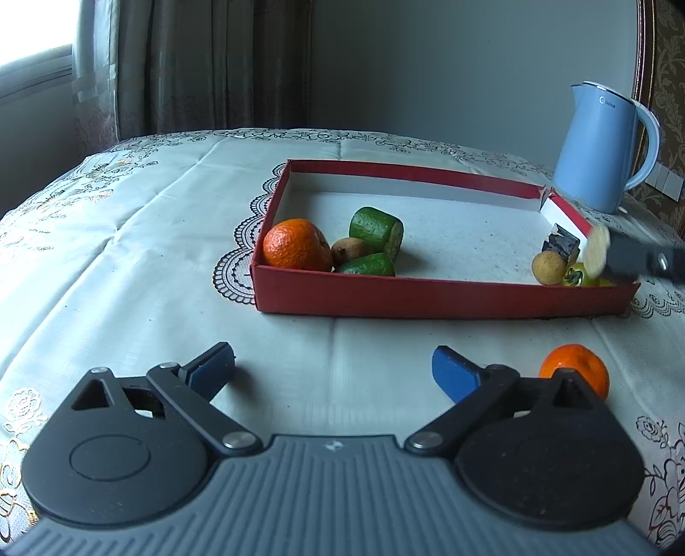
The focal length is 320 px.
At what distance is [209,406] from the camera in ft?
0.243

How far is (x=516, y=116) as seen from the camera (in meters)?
0.948

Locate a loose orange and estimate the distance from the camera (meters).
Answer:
[575,357], 0.126 meters

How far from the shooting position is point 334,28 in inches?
39.05

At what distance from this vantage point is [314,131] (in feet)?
1.862

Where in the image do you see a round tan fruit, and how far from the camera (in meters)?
(547, 268), 0.213 meters

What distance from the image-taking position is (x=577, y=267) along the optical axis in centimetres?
19.7

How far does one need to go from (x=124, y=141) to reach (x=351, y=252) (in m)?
0.662

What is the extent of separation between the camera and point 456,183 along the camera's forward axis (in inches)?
12.78

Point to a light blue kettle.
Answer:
(599, 150)

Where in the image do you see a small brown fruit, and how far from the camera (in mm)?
(348, 250), 198 mm

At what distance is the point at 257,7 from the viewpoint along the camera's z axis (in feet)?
2.674

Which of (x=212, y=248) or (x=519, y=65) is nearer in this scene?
(x=212, y=248)

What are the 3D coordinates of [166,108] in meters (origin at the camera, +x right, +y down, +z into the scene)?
(-0.404, -0.393, 0.620)

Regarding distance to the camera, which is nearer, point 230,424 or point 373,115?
point 230,424

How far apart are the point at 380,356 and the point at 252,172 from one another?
11.58 inches

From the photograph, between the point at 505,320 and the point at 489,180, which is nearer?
the point at 505,320

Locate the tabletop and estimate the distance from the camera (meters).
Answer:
[128, 265], 0.209 meters

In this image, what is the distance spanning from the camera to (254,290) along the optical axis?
0.173m

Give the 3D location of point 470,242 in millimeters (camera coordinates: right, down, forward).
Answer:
(120, -26, 266)

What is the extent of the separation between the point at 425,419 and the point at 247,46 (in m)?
1.033
